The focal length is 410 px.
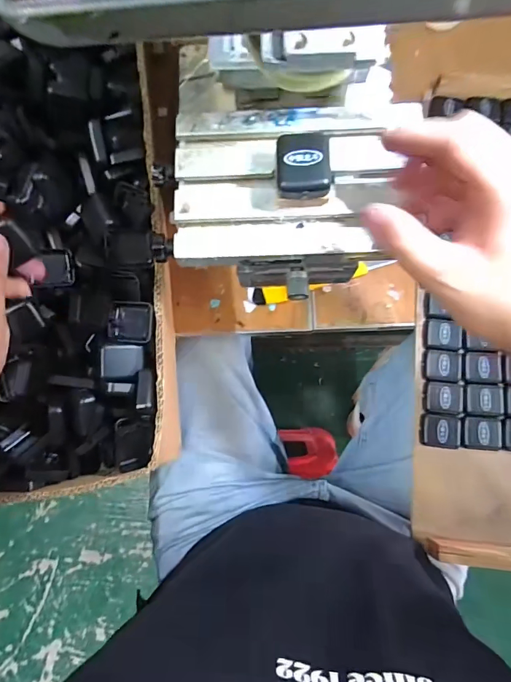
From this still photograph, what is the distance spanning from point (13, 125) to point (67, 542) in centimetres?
106.9

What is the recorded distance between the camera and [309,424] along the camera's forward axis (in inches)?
46.92

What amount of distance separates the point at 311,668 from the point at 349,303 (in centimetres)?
38.0

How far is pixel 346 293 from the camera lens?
1.703 ft

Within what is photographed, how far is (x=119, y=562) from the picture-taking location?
3.600ft

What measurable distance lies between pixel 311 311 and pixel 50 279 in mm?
302

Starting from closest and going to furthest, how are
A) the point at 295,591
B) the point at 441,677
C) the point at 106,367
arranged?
the point at 441,677 < the point at 295,591 < the point at 106,367

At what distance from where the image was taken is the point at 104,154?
398 millimetres

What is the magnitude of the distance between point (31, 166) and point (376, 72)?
1.164ft

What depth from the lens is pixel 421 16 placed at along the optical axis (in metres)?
0.097

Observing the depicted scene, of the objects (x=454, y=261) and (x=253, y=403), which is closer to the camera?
(x=454, y=261)

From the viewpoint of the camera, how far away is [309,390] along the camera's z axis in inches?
46.85

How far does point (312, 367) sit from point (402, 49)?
78.0cm

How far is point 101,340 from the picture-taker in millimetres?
396

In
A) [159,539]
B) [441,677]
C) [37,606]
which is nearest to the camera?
[441,677]

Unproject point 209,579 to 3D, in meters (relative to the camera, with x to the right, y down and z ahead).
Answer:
(-0.038, 0.193, 0.329)

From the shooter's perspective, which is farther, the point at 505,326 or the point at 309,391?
the point at 309,391

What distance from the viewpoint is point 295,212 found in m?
0.301

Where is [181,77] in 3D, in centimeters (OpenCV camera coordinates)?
(-7.7, -27.4, 42.3)

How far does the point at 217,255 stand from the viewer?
1.004ft

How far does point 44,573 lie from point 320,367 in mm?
938

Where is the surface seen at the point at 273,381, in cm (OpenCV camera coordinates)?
(5.3, 11.7, 118.5)

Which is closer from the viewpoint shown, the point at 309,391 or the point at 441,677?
the point at 441,677
